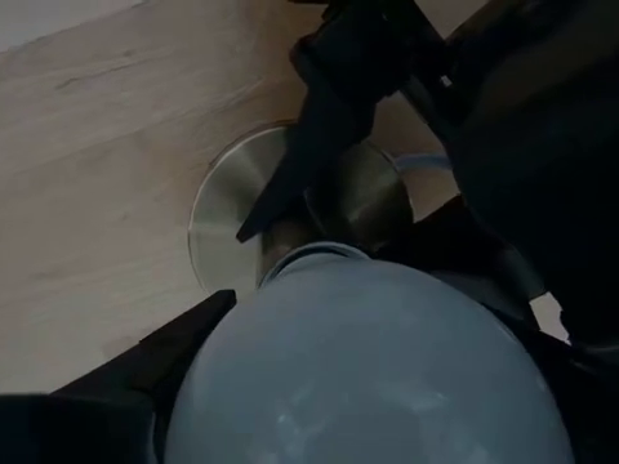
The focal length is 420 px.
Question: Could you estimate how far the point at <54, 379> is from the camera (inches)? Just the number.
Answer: 7.7

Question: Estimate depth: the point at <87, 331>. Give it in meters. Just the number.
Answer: 0.193

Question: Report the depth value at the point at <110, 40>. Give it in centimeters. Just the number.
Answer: 16.2

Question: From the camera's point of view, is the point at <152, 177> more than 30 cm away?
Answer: no

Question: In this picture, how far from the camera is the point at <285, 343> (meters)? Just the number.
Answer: 0.063

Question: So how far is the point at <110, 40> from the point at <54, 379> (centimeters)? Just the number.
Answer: 15.7

